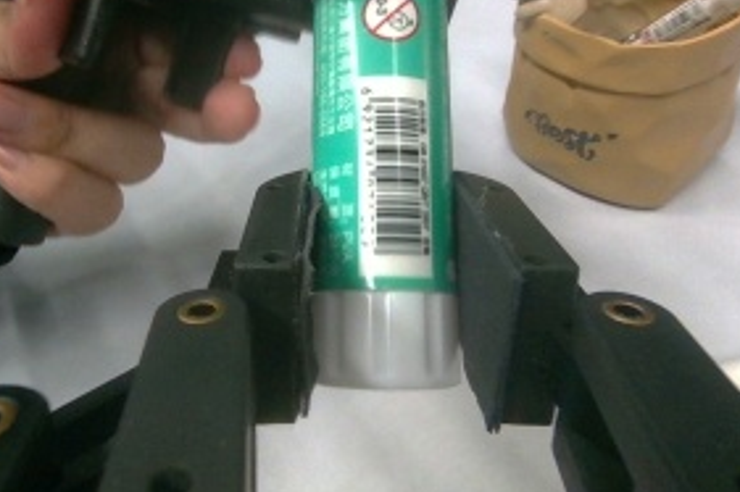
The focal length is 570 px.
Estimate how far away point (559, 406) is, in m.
0.071
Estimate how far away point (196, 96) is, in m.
0.166
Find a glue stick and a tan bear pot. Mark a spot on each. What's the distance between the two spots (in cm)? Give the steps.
Glue stick: at (383, 290), depth ≈ 7.8 cm
Tan bear pot: at (620, 109), depth ≈ 19.4 cm
Offset across the image ≈ 10.1 cm
Depth offset = 19.4 − 7.8 = 11.6 cm
Straight-line distance = √(offset across the image² + depth offset²) = √(10.1² + 11.6²) = 15.4 cm
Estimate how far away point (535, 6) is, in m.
0.198
